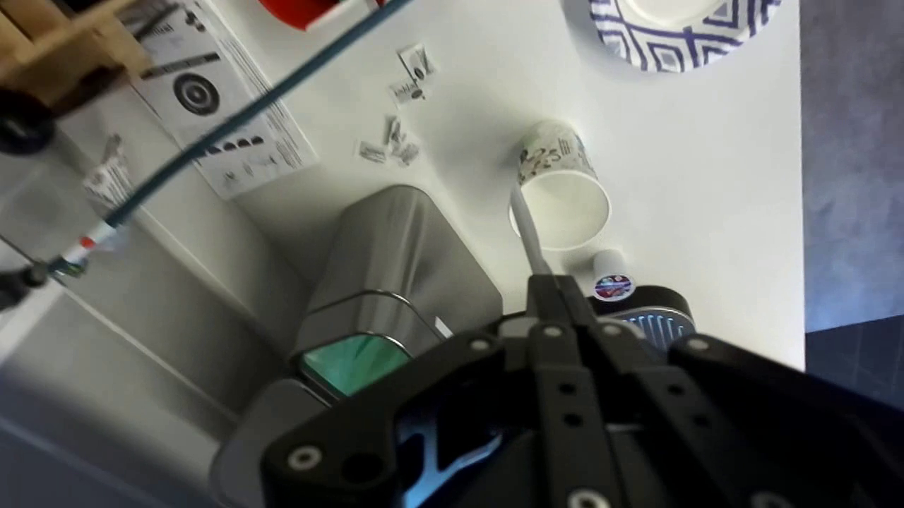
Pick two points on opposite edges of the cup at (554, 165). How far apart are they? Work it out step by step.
True span: about 12.7 cm
Opposite edges: (539, 123), (583, 245)
Span in pixels = sqrt((583 - 539)^2 + (245 - 123)^2) = 130 px
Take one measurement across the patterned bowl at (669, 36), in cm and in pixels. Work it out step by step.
True span: about 12.0 cm
Opposite edges: (599, 36), (752, 36)
Span in pixels = 752 - 599 = 153 px
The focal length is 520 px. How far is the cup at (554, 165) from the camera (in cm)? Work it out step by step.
Depth = focal length * true span / span in pixels = 520 * 12.7 / 130 = 50.8 cm
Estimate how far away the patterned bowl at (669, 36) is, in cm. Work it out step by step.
Depth = focal length * true span / span in pixels = 520 * 12.0 / 153 = 40.8 cm
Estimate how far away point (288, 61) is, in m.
0.497
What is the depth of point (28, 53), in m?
0.302
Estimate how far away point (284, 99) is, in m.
0.525
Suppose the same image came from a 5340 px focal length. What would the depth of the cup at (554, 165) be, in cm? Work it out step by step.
Depth = focal length * true span / span in pixels = 5340 * 12.7 / 130 = 521.7 cm
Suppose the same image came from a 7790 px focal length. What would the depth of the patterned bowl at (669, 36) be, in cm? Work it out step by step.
Depth = focal length * true span / span in pixels = 7790 * 12.0 / 153 = 611.0 cm
